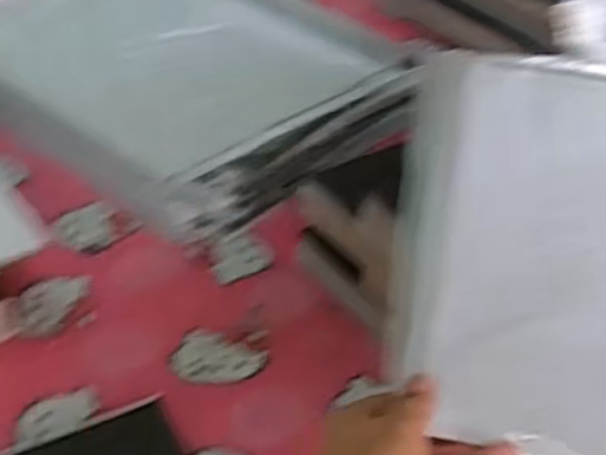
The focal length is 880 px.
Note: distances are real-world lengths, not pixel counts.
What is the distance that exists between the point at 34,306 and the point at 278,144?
0.339m

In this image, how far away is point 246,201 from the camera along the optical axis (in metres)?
1.020

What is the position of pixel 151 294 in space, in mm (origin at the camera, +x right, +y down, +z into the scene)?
(-150, 68, 921)

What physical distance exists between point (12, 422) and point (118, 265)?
221 mm

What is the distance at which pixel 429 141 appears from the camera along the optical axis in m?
0.791

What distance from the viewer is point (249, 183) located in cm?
103.9

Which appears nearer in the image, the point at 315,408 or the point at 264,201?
the point at 315,408

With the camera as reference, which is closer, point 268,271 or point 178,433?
point 178,433

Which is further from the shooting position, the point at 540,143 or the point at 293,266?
the point at 293,266

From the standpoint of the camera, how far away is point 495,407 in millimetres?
553

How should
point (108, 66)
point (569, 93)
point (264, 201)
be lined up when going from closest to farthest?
point (569, 93)
point (264, 201)
point (108, 66)

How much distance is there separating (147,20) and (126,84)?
0.170m

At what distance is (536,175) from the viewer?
2.492 feet

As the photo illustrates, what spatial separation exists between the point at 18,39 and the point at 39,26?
45 millimetres

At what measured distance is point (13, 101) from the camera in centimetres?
118.3

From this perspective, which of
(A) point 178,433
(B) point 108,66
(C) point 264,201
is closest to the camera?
(A) point 178,433

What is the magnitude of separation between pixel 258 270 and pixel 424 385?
47.3 cm

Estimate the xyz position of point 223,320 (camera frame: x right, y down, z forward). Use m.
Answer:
(-0.076, 0.092, 0.886)

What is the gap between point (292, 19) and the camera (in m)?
1.360

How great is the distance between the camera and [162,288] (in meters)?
0.929

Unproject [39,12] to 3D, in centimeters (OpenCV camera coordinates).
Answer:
(-38.0, -31.6, 135.3)

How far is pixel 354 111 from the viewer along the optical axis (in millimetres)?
1090

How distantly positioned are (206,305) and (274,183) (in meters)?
0.193
